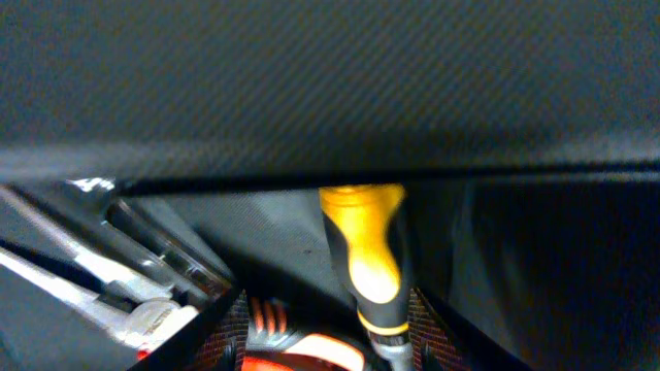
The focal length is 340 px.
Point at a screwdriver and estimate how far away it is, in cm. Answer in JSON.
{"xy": [367, 236], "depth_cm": 9.1}
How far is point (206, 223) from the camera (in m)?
0.126
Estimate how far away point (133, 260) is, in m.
0.104
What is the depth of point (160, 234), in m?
0.116
